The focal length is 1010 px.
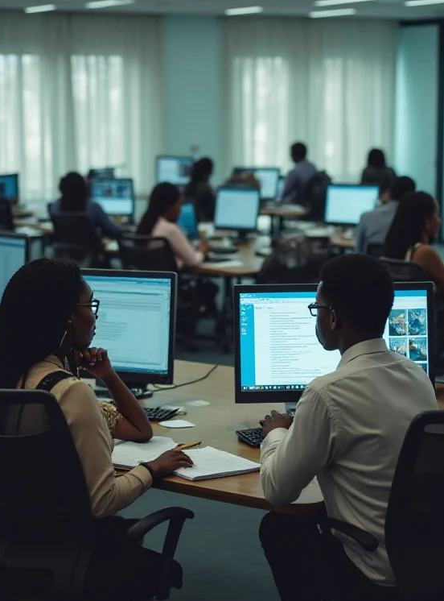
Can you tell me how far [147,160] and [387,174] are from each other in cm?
357

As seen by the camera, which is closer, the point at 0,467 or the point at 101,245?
the point at 0,467

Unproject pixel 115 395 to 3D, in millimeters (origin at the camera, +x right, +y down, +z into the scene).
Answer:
(-304, 271, 2879)

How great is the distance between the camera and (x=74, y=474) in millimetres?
2273

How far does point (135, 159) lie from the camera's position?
13.3 metres

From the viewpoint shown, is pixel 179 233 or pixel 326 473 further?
pixel 179 233

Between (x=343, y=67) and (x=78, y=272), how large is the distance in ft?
39.3

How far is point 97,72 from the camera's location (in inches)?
502

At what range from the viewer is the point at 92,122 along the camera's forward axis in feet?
42.1

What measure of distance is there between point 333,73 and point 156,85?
251 cm

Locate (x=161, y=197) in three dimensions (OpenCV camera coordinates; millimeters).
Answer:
(-396, -669, 6594)

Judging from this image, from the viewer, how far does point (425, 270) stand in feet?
16.4

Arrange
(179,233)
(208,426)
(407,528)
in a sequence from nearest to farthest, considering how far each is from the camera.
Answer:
(407,528), (208,426), (179,233)

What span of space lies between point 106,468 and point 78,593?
0.30m

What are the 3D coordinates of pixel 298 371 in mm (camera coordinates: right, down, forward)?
(232, 215, 3059)

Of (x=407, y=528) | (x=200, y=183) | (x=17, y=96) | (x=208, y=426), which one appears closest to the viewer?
(x=407, y=528)

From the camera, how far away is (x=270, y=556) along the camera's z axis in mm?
2591

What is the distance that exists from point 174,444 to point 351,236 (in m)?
5.75

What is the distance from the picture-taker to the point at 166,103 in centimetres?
1318

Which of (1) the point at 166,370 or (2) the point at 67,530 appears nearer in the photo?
(2) the point at 67,530

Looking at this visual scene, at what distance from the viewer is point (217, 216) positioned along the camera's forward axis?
8.40 metres

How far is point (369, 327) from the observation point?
239 cm

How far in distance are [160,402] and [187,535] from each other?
858 mm
